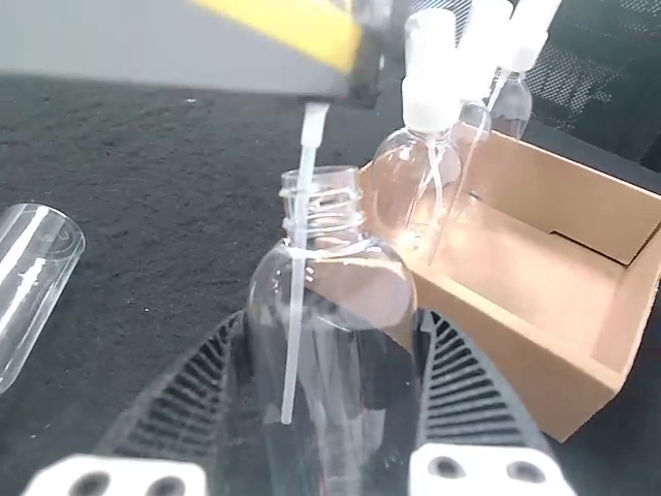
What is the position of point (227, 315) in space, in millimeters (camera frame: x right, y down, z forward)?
(-50, 37, 242)

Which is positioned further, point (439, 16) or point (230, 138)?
point (230, 138)

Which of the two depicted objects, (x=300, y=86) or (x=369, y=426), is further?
(x=369, y=426)

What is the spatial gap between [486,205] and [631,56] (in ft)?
1.166

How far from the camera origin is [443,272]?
27.1cm

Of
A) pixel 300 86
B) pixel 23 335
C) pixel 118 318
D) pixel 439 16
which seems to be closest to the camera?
pixel 300 86

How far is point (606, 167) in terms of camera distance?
36.6cm

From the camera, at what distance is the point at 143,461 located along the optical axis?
0.083 meters

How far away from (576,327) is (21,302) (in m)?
0.272

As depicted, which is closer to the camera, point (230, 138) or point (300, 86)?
point (300, 86)

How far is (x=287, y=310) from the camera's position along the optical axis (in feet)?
0.384

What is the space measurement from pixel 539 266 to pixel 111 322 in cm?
24.0

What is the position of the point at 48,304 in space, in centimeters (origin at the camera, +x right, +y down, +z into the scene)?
(-12.7, 2.8, 21.7)

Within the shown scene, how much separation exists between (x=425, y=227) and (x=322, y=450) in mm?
132

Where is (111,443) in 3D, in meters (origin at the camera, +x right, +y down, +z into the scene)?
(-0.039, 0.037, 0.087)

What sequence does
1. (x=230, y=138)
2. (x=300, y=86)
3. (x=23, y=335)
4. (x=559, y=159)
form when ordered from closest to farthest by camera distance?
(x=300, y=86)
(x=23, y=335)
(x=559, y=159)
(x=230, y=138)

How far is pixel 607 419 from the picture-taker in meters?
0.218

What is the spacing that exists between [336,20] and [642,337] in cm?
24.8

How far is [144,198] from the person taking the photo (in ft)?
0.982

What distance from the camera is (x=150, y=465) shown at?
0.265ft

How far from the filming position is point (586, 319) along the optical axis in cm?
25.4

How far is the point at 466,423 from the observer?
0.093 m

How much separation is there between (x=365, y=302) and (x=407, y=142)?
0.344 ft
